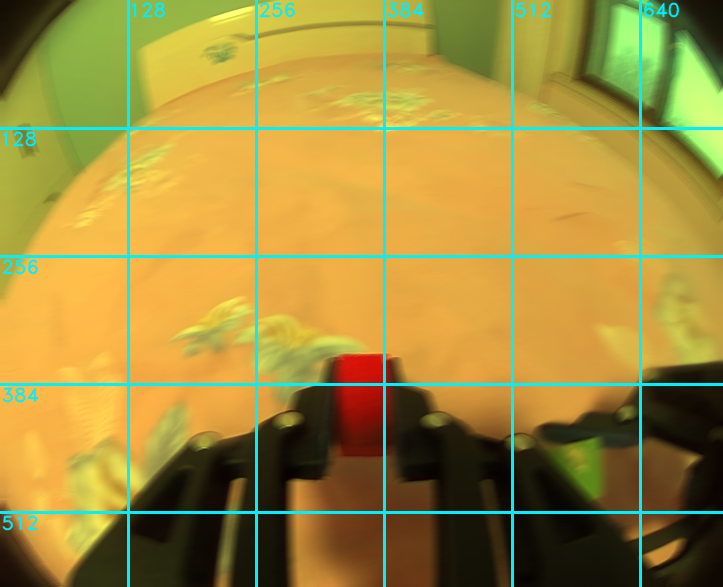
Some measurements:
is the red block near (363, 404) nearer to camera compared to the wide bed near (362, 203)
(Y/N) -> Y.
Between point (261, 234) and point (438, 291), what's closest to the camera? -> point (438, 291)
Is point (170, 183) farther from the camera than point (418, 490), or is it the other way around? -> point (170, 183)
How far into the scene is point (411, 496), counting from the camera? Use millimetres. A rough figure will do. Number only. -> 119
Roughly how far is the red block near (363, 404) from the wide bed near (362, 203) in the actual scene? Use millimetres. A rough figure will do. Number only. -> 208
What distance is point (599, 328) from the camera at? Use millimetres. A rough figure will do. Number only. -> 170
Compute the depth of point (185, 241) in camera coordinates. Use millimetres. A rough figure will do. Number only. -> 236
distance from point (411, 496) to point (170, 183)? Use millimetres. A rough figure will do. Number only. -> 484
